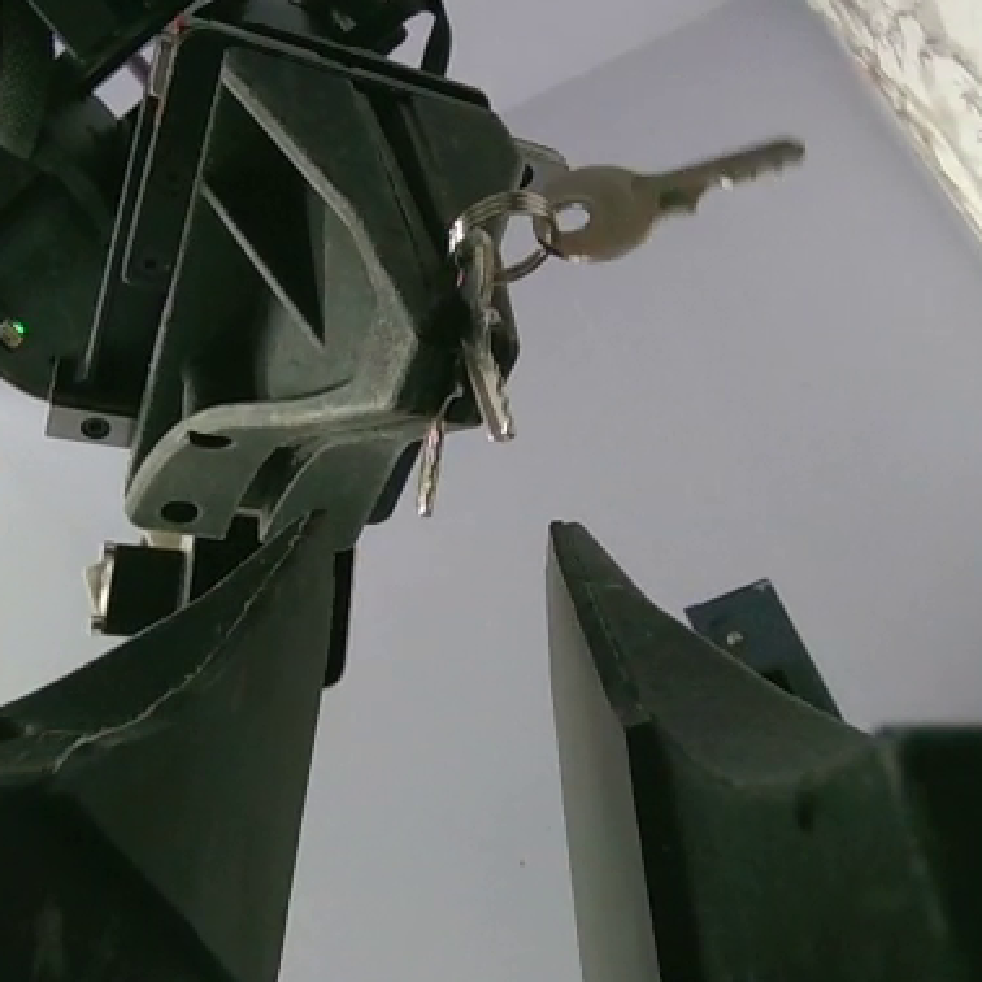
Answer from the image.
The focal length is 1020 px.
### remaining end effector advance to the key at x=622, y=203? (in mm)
17

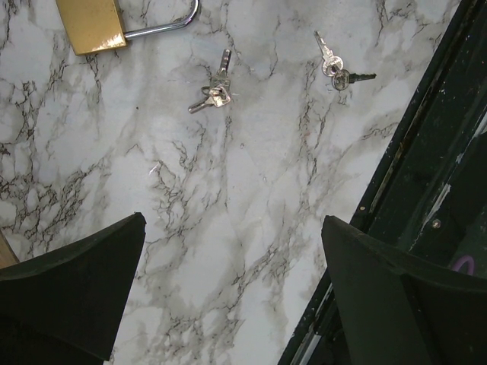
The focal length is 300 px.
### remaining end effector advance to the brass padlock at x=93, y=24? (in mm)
178

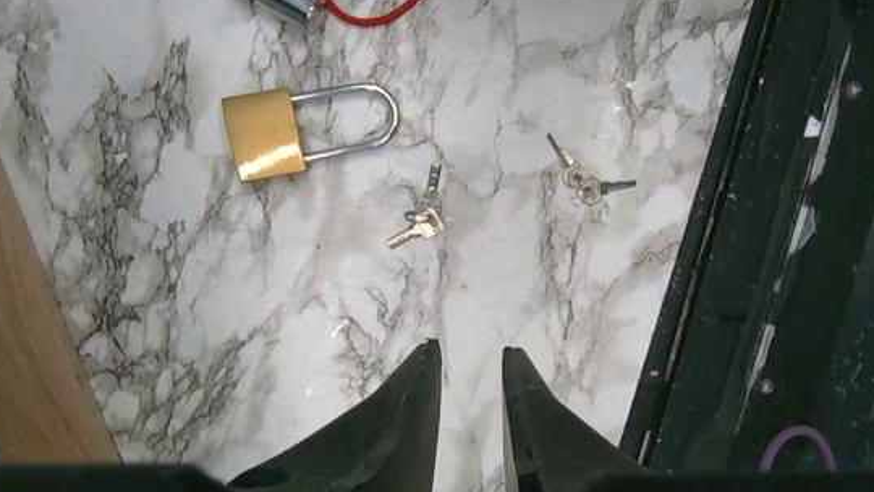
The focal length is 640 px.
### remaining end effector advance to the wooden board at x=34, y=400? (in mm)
129

